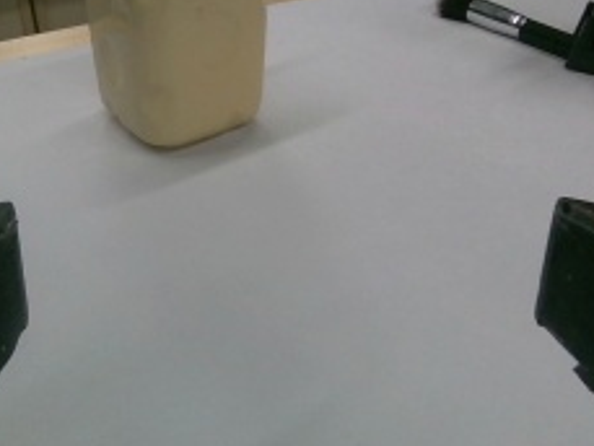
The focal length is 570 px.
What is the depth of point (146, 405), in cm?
18.9
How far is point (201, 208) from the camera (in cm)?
27.7
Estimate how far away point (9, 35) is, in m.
1.456
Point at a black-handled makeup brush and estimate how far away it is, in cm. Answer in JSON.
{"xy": [509, 19], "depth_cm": 45.3}
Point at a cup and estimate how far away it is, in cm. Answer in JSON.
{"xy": [177, 32], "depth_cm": 27.4}
